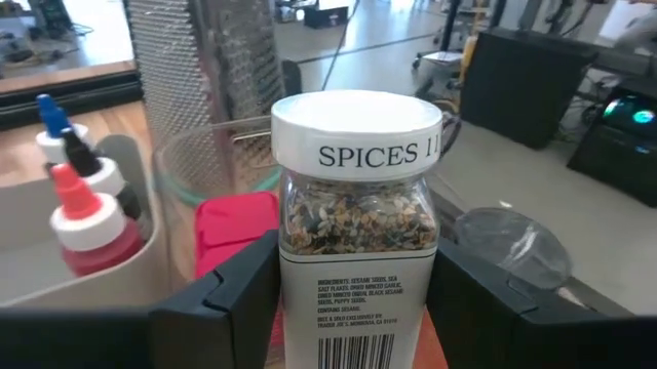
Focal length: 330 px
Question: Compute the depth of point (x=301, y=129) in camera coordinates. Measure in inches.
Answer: 2.8in

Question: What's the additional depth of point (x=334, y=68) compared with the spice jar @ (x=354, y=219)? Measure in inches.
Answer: 117.8in

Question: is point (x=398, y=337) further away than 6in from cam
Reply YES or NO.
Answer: NO

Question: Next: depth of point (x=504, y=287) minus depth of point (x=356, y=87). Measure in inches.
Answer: -105.2in

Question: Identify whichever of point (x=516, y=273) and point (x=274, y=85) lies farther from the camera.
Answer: point (x=274, y=85)

